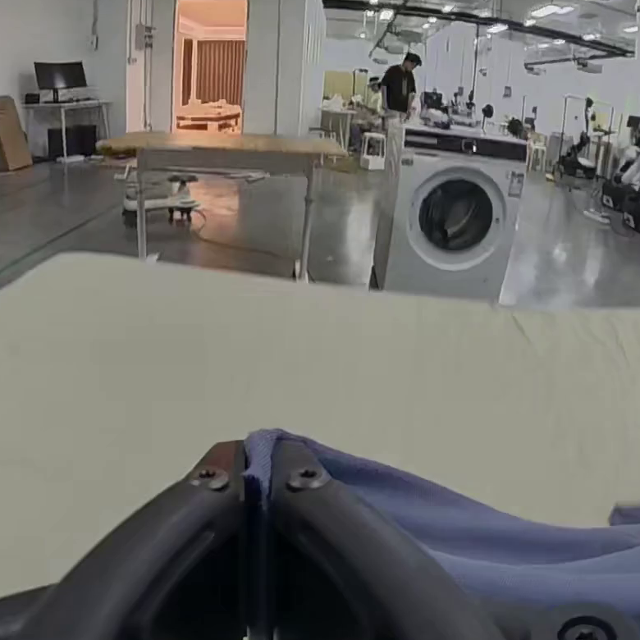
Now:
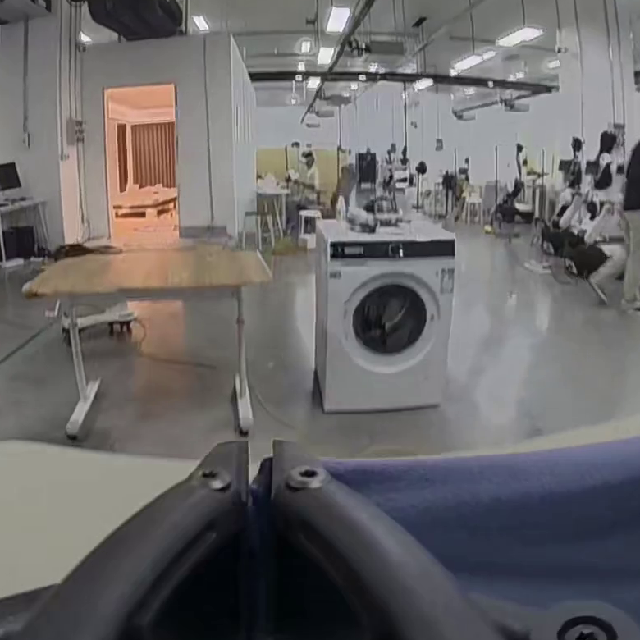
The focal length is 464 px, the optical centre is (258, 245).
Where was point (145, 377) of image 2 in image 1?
[203, 257]
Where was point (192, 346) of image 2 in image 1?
[250, 235]
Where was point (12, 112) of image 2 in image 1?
[81, 15]
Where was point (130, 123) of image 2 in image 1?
[197, 39]
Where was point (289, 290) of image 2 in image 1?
[346, 205]
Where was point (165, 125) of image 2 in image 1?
[233, 43]
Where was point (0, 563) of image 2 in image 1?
[58, 343]
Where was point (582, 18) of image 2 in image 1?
out of view
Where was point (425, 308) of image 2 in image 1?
[491, 209]
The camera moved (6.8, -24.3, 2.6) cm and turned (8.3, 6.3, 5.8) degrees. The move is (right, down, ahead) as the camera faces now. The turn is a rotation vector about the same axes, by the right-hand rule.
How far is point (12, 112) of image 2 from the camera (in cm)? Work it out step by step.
Match in image 1: (81, 15)
Lens distortion: too large to triangulate
Depth: about 584.0 cm
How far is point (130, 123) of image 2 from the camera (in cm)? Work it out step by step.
Match in image 1: (197, 39)
Lens distortion: too large to triangulate
Depth: about 693.4 cm
